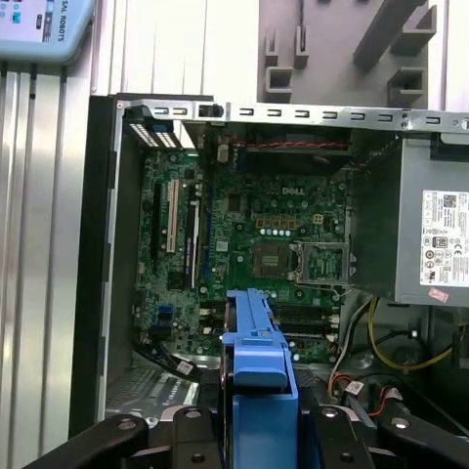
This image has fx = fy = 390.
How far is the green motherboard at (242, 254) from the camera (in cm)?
45.9
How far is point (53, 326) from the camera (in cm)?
49.0
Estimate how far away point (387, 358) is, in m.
0.46
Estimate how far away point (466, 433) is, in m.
0.33
